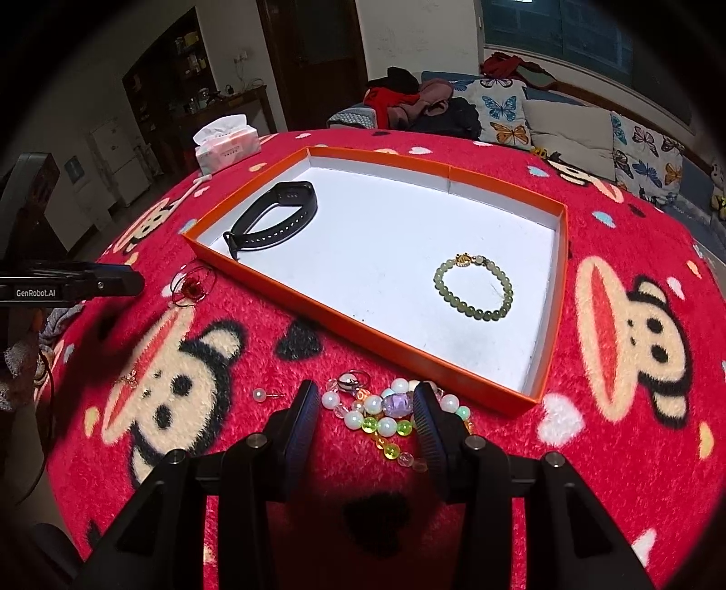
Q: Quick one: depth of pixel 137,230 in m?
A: Approximately 0.347 m.
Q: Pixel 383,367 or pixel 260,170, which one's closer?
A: Pixel 383,367.
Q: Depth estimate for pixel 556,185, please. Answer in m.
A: Approximately 0.257 m.
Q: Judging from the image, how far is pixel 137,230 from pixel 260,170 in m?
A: Approximately 0.243 m.
